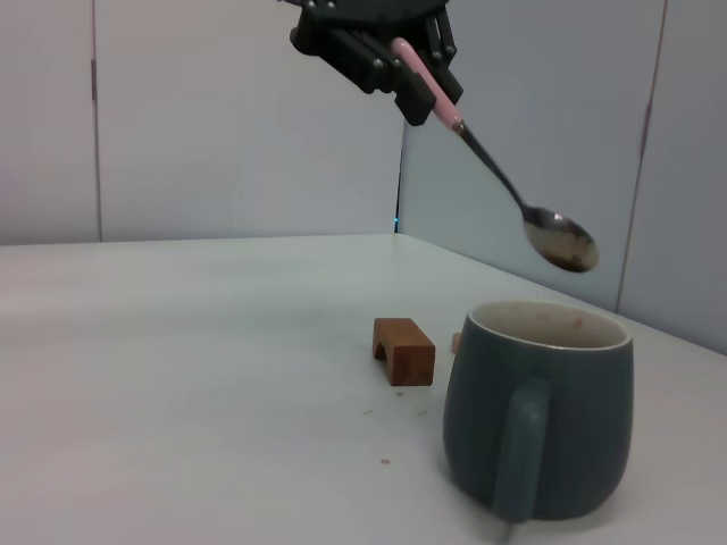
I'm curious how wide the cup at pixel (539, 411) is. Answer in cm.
8.8 centimetres wide.
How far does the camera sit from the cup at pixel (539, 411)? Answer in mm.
Approximately 293 millimetres.
